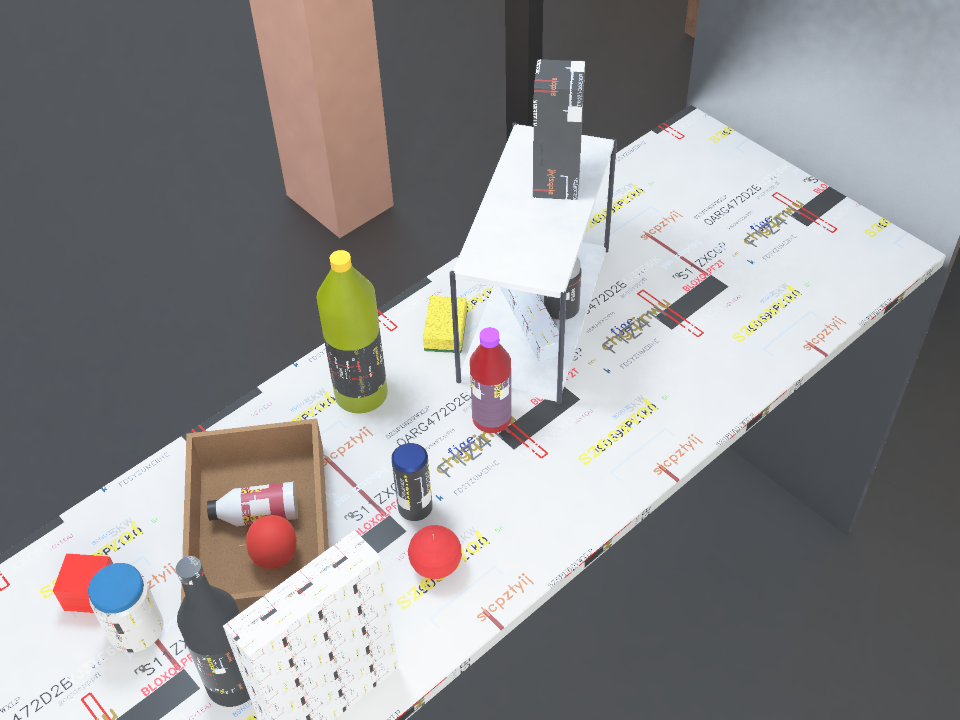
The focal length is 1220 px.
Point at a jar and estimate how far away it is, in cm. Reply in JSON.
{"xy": [125, 607], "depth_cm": 162.3}
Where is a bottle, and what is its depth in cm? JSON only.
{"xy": [209, 634], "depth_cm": 150.8}
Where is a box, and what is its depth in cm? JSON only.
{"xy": [534, 322], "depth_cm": 203.2}
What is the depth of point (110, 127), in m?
3.938
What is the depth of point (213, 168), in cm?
379.3
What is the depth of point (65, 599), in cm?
172.7
